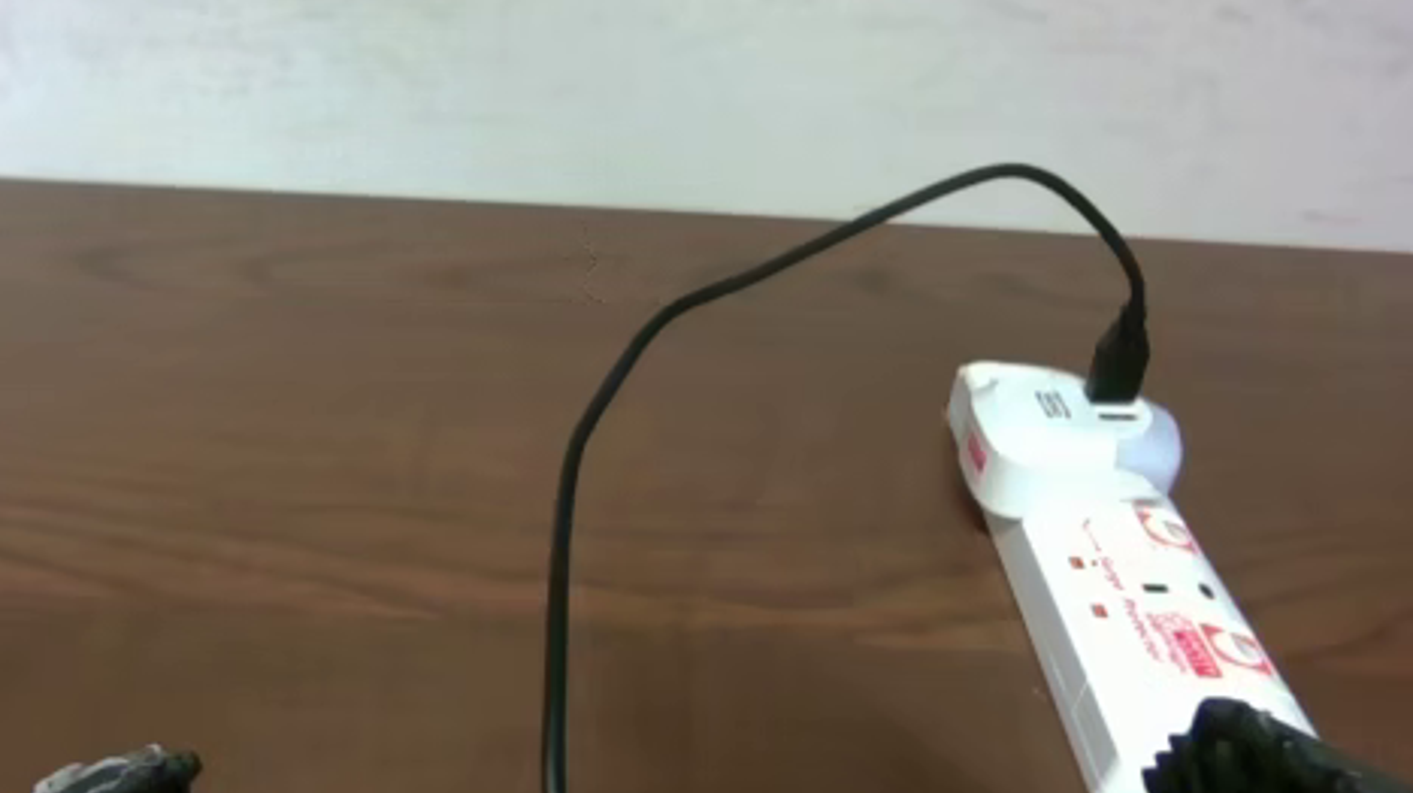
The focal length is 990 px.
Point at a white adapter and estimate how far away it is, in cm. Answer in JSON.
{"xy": [1139, 631], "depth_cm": 28.3}
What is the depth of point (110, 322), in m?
0.47
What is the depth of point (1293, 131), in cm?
55.3
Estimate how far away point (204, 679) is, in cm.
29.8
